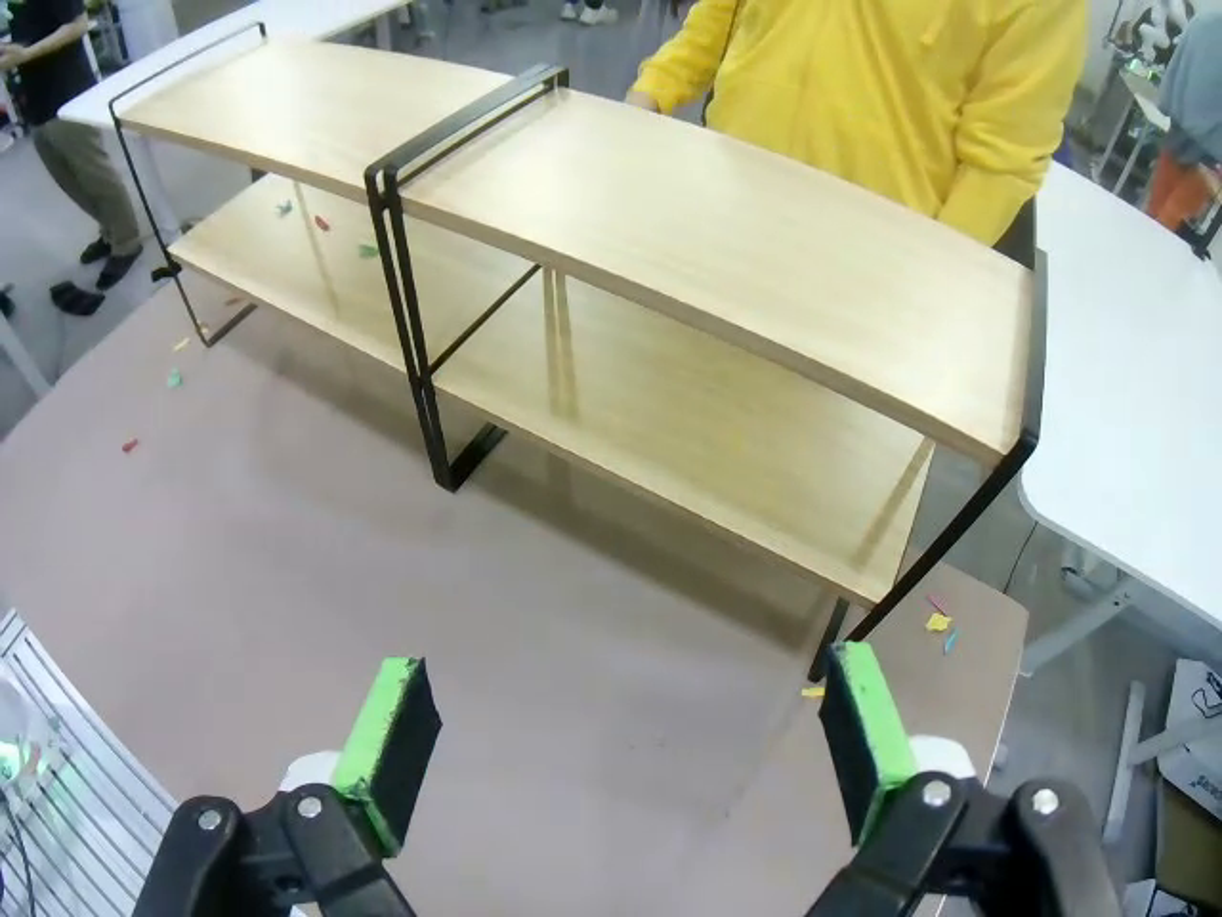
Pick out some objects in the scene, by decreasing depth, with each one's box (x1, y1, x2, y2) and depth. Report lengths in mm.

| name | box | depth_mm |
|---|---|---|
| white table | [1020, 164, 1222, 835] | 804 |
| white table | [0, 288, 1027, 917] | 619 |
| metal grate | [0, 609, 176, 917] | 552 |
| wooden shelf with black frame | [115, 42, 1046, 646] | 344 |
| green plastic piece | [832, 642, 916, 837] | 99 |

